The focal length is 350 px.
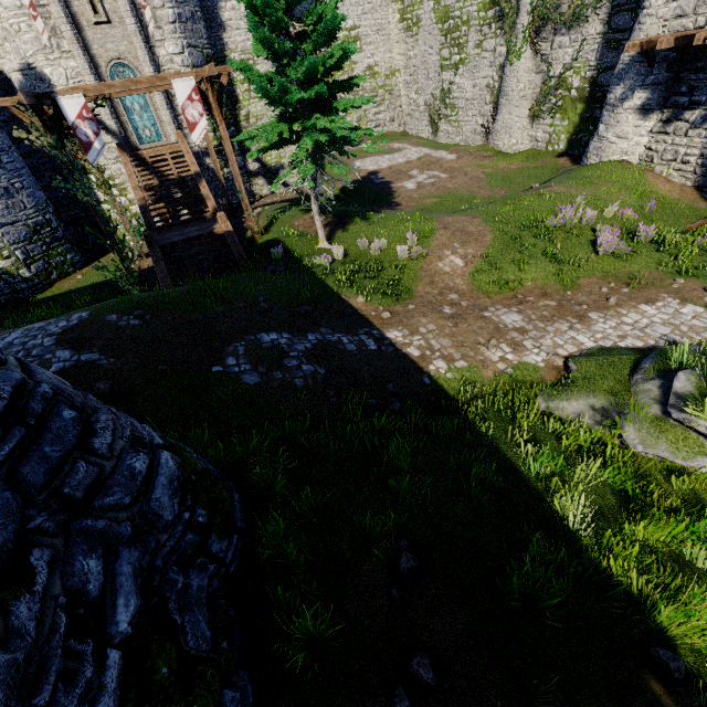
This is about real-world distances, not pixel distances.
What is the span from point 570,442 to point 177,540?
7.56 meters

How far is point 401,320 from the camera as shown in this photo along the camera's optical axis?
11.5m

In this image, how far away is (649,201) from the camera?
54.5 feet

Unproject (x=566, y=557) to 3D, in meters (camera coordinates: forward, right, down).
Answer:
(4.80, 2.89, 2.77)

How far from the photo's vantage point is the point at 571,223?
14.7m

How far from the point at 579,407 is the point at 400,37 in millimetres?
40921

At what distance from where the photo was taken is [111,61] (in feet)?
61.3

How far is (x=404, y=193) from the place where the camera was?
2330cm

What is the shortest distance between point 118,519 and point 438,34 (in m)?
40.5

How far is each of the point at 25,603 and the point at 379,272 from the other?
522 inches

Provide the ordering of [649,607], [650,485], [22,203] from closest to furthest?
[649,607], [650,485], [22,203]

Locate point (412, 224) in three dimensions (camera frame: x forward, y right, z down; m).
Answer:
(16.67, 2.79, -6.07)

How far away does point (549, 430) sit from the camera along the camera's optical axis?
7754mm

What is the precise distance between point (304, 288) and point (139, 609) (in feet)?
32.8

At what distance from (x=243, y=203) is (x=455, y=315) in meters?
11.2

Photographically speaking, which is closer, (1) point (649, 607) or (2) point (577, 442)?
(1) point (649, 607)

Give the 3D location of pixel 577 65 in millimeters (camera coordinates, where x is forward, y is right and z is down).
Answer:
(21859, 13833, -17795)

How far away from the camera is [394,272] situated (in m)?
14.3

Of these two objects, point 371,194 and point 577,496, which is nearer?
point 577,496

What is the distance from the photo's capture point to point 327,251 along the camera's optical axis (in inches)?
634

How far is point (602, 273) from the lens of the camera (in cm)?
1295

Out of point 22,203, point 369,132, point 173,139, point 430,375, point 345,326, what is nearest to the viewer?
point 430,375

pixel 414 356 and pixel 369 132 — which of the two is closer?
pixel 414 356
